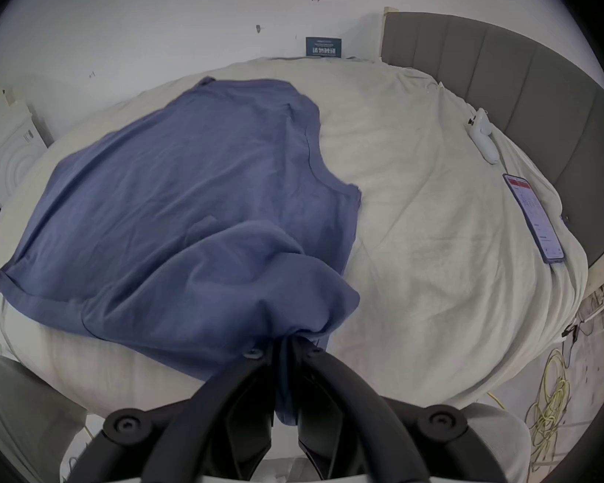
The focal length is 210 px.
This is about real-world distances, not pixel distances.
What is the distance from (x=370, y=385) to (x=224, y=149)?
0.944ft

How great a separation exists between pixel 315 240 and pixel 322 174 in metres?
0.079

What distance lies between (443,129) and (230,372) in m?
0.431

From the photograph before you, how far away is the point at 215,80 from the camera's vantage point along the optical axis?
335 millimetres

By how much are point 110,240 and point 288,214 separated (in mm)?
215

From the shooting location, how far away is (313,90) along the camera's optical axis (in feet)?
1.154

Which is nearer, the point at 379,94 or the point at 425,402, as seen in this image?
the point at 425,402

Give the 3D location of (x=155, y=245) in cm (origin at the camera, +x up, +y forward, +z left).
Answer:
(-0.3, 17.4, 14.4)

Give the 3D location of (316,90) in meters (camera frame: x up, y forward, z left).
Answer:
(0.301, 0.351, -0.034)

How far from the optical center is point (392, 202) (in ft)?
0.634

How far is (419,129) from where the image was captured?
275 mm

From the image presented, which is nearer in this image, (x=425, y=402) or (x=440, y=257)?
(x=425, y=402)

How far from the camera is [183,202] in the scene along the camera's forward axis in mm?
197

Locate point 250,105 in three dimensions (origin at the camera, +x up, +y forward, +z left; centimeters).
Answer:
(22.4, 29.0, 8.0)

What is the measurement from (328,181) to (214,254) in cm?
12.8

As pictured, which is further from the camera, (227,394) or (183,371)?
(183,371)

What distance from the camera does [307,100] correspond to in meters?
0.286

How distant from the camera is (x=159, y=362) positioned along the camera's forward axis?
0.413 feet

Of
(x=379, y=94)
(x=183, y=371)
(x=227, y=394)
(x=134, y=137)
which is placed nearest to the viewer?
(x=227, y=394)

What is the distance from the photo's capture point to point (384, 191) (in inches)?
7.93

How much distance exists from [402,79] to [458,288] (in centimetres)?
59.6

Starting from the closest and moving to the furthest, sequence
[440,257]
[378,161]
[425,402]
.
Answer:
[425,402]
[440,257]
[378,161]

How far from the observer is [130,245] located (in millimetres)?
176
